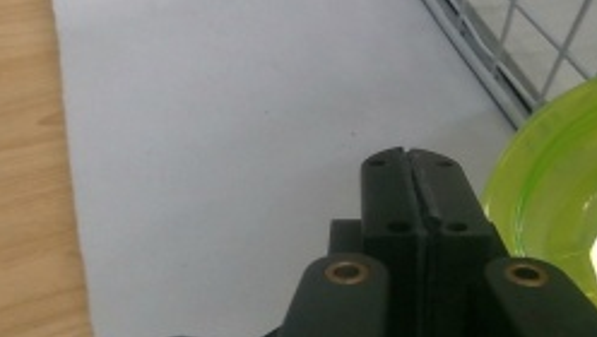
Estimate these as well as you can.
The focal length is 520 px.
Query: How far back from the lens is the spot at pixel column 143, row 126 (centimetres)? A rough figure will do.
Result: 19 centimetres.
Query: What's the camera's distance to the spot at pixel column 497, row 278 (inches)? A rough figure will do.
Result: 3 inches.
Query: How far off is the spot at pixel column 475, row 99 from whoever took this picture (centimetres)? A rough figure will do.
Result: 19 centimetres.
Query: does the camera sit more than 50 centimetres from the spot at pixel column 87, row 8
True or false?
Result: False.
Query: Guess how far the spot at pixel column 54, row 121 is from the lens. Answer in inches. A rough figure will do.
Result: 8 inches.
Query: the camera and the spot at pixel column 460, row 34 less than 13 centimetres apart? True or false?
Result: False.
